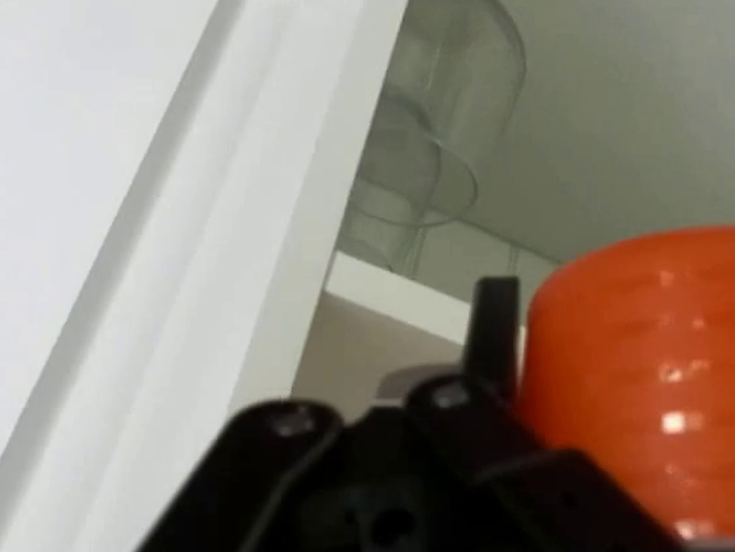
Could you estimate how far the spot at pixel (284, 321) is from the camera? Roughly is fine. Somewhere near 23 centimeters.
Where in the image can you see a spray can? There isn't a spray can in this view.
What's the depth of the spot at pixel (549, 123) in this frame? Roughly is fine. 53 centimeters from the camera.
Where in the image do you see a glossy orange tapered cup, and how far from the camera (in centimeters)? (725, 380), 13 centimeters
